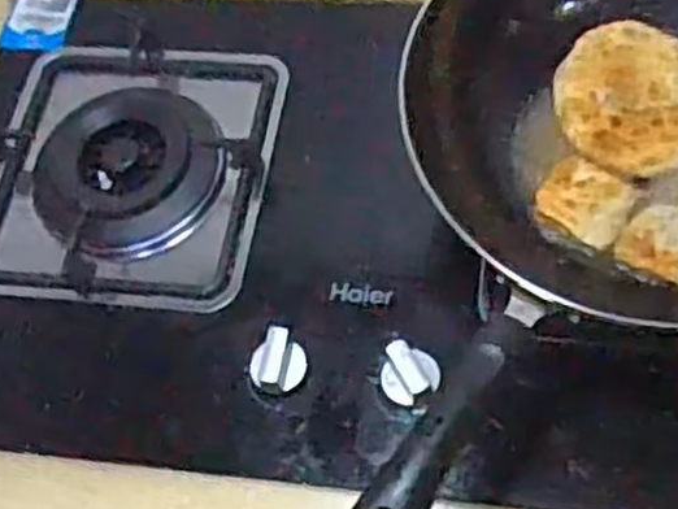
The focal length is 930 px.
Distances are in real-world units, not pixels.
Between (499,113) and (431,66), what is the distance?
5.5cm

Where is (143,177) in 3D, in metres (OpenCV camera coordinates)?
(-0.153, -0.061, 0.738)

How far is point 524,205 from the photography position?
61.7cm

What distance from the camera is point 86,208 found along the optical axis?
2.419ft

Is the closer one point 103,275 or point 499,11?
point 499,11

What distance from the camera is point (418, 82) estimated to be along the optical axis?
616 millimetres

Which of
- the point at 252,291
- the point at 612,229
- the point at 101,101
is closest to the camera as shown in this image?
the point at 612,229

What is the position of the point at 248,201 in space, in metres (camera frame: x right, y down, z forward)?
(-0.069, -0.041, 0.721)

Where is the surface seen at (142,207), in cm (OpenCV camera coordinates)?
(-15.2, -3.7, 73.0)

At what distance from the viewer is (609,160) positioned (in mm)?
625

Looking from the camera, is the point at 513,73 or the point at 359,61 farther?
the point at 359,61

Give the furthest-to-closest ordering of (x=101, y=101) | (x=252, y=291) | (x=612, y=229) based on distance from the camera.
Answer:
(x=101, y=101), (x=252, y=291), (x=612, y=229)

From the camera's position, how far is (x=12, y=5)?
87.1 cm

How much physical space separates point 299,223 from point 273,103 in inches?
4.49

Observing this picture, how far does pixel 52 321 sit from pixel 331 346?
21.3cm

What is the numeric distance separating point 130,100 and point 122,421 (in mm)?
271

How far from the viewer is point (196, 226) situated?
0.72m

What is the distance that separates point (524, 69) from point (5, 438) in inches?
17.41

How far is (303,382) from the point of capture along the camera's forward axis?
2.101 feet

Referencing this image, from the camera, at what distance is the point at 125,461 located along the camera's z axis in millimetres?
646

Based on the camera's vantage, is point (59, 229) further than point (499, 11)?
Yes

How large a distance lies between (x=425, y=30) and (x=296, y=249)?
0.19 meters

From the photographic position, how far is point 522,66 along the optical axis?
0.63 m
